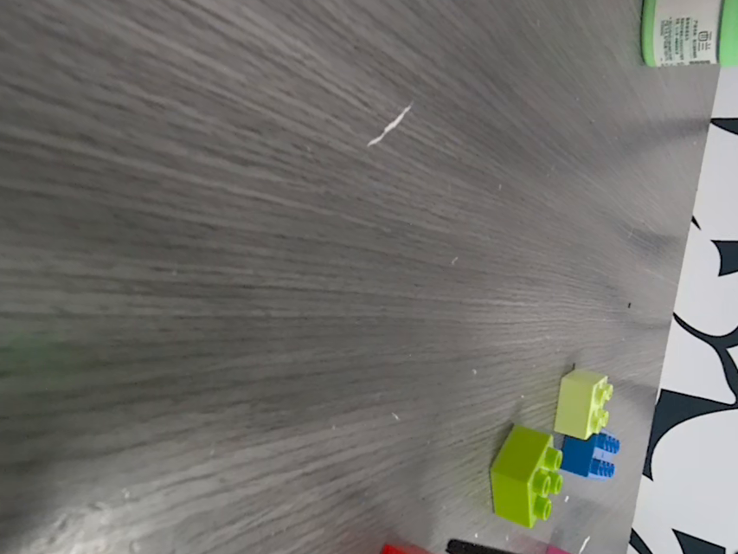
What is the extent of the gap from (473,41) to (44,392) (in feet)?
0.549

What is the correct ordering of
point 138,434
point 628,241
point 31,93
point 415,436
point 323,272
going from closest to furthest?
point 31,93
point 138,434
point 323,272
point 415,436
point 628,241

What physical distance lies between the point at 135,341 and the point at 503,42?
172 mm

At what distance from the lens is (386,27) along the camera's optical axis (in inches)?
6.25

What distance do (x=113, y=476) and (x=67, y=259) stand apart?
0.039m

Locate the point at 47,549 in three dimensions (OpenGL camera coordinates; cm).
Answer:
(-5.6, -4.4, -9.3)

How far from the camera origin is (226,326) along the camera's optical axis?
4.84 inches

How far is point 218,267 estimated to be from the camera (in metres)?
0.120

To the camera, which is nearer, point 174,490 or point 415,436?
point 174,490

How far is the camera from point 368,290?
0.167m

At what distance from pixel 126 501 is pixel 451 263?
5.35 inches

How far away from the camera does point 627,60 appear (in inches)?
14.58

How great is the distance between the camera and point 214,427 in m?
0.123

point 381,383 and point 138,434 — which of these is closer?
point 138,434

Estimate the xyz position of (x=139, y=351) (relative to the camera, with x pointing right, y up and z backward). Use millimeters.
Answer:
(-43, -13, -105)

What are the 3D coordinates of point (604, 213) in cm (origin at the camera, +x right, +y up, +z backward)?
(14.3, 3.4, -37.6)

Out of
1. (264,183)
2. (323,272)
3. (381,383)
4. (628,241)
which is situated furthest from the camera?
(628,241)

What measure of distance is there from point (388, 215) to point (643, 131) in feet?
1.075

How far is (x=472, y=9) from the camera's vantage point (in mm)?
198

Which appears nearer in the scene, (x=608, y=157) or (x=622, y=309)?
(x=608, y=157)

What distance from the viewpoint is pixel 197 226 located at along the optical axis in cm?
11.4

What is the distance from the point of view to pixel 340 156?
15.0cm
